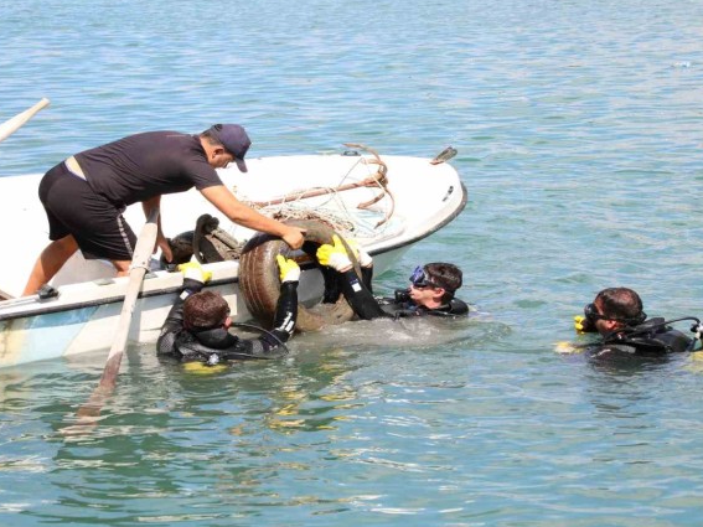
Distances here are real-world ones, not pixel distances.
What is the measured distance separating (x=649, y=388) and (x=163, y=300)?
3.36 metres

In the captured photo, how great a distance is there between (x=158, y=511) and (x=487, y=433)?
211cm

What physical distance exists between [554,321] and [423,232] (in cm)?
123

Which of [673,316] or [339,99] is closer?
[673,316]

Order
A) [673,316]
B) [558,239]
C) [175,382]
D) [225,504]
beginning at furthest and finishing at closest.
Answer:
[558,239] → [673,316] → [175,382] → [225,504]

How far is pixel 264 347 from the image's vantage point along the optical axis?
911 centimetres

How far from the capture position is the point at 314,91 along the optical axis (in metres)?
22.3

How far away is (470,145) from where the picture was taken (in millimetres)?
17755

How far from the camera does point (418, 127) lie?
63.2 ft

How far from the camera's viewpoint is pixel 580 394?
8.58 m

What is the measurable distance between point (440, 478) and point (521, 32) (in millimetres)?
22529

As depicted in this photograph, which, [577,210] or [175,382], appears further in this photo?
[577,210]

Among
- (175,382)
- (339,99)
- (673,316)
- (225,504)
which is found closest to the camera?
(225,504)

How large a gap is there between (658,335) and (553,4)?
26253mm

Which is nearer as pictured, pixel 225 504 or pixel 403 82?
pixel 225 504

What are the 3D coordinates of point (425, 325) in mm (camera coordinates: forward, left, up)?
(9649, -534, -445)

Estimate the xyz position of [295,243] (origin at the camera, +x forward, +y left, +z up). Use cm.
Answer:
(925, 38, 14)

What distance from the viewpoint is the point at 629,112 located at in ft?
64.3

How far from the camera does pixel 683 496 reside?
23.4 feet

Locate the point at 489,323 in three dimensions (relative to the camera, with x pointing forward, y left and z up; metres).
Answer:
(10.12, -1.04, -0.45)

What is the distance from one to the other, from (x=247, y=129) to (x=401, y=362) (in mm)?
10377

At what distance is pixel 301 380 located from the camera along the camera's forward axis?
353 inches

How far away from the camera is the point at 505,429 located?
26.6ft
